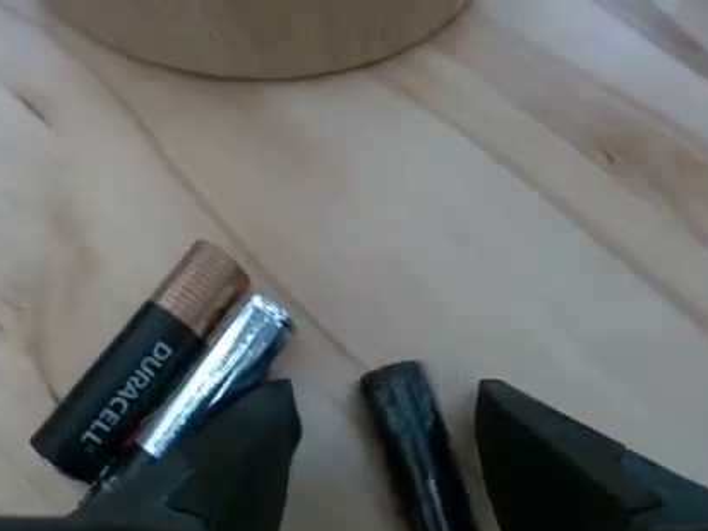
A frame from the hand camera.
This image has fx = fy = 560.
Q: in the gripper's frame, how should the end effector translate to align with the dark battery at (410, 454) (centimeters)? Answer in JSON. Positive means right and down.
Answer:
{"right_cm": 0.5, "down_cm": 0.5}
